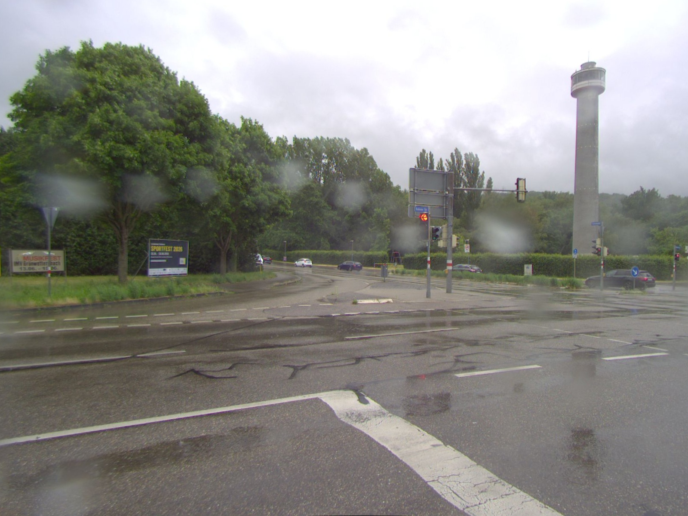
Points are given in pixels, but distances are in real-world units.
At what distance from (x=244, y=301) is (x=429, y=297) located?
7055 mm

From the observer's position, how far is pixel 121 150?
18265 mm

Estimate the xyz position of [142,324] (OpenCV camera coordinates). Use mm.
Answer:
(-4712, 1486, 10149)

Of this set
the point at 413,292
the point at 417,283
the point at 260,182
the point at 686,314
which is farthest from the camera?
the point at 260,182

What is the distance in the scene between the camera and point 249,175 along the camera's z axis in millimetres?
29311

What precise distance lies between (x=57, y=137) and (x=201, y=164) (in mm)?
5827

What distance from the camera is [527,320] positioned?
10.8 metres

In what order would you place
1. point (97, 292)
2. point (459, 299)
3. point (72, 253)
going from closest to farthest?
point (97, 292) < point (459, 299) < point (72, 253)

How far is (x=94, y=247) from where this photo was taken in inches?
1522

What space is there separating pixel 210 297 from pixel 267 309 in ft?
26.9

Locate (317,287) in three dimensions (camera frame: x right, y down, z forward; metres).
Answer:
(-1.29, 1.42, 21.54)

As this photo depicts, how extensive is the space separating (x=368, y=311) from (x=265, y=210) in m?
20.1

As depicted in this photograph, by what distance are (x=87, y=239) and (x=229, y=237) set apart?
12191 millimetres

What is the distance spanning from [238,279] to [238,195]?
6281 mm

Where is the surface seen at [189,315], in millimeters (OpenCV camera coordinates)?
(-4117, 1491, 11516)

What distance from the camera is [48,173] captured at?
20.3m

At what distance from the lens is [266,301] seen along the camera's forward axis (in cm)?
1442

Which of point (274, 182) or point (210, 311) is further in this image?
point (274, 182)

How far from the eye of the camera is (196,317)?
1115 cm

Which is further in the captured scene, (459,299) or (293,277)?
(293,277)

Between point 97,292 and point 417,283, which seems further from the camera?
point 417,283

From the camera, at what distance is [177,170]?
66.1 feet

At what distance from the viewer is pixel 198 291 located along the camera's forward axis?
61.3ft
